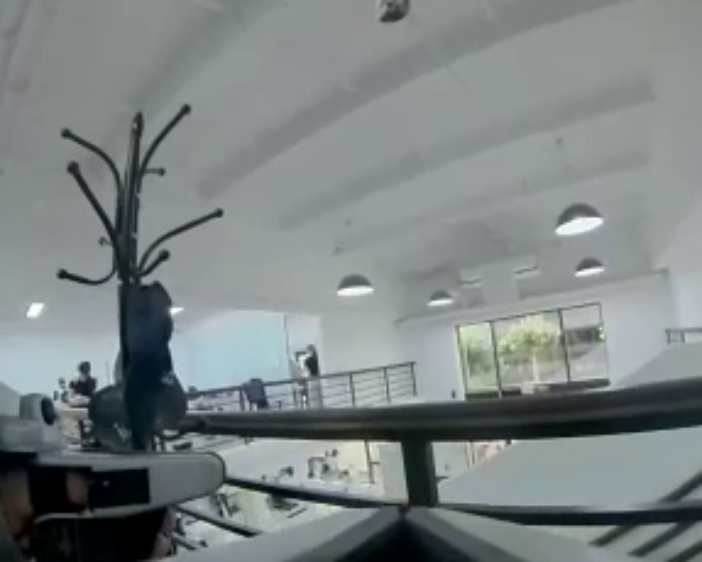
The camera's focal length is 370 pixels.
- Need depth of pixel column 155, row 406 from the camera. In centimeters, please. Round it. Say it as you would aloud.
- Sixty-six centimetres
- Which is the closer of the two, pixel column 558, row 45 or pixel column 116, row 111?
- Pixel column 558, row 45
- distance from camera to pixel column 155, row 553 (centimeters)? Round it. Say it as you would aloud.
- Eighteen centimetres
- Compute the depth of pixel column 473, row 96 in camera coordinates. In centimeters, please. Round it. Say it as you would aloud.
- Three hundred sixty-three centimetres
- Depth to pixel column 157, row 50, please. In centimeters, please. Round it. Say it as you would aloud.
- Two hundred eighty centimetres
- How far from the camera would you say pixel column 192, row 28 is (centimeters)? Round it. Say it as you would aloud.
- Two hundred sixty-six centimetres
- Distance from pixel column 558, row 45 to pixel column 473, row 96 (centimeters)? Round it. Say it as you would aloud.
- One hundred one centimetres
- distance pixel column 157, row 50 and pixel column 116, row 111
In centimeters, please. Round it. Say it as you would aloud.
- Ninety-three centimetres
